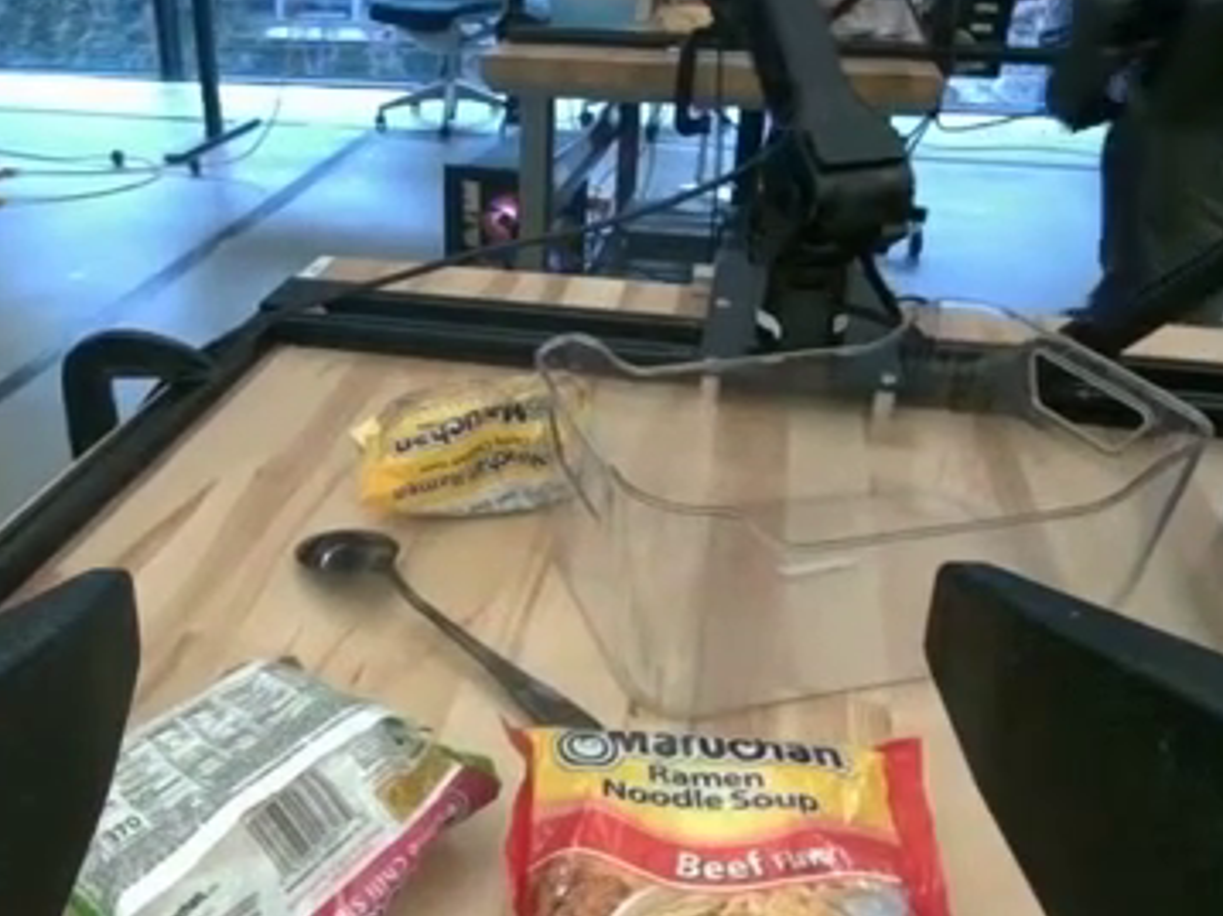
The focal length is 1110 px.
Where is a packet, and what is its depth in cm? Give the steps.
Position in the image: (729, 880)
Edge pixels: (514, 880), (941, 880)
Size in pixels = 941 - 514 = 427 px
True size ≈ 13.7 cm
Distance = focal length × true size / size in pixels = 1110 × 13.7 / 427 = 35.6 cm
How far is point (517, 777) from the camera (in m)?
0.422
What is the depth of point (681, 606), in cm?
51.4
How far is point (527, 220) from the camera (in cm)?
205.9
